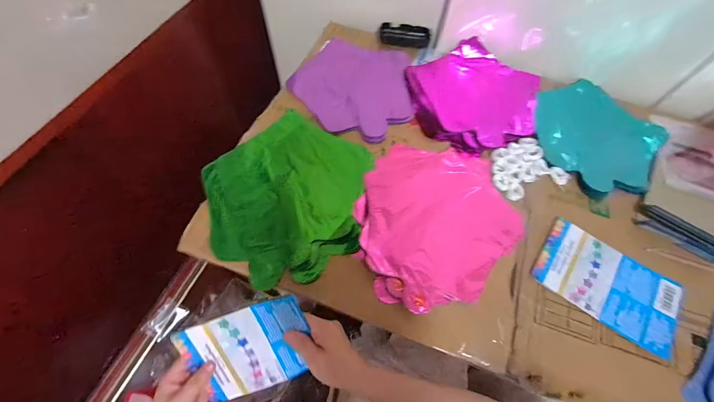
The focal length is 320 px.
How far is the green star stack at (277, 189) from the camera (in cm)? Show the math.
Edge pixels: (294, 110), (295, 282)
True span: about 26.2 cm
Span in the image = sqrt((295 - 294)^2 + (282 - 110)^2) = 172 px
Distance = focal length * true span / span in the image = 320 * 26.2 / 172 = 48.7 cm
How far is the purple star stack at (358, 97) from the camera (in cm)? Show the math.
Edge pixels: (286, 87), (407, 87)
True span: about 23.0 cm
Span in the image = 407 - 286 = 121 px
Distance = focal length * true span / span in the image = 320 * 23.0 / 121 = 60.8 cm
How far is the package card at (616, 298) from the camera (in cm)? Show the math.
Edge pixels: (541, 248), (677, 325)
True span: about 22.2 cm
Span in the image = sqrt((677 - 541)^2 + (325 - 248)^2) = 156 px
Distance = focal length * true span / span in the image = 320 * 22.2 / 156 = 45.5 cm
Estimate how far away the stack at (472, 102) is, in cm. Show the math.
Edge pixels: (405, 80), (540, 80)
True span: about 25.4 cm
Span in the image = 540 - 405 = 135 px
Distance = focal length * true span / span in the image = 320 * 25.4 / 135 = 60.2 cm
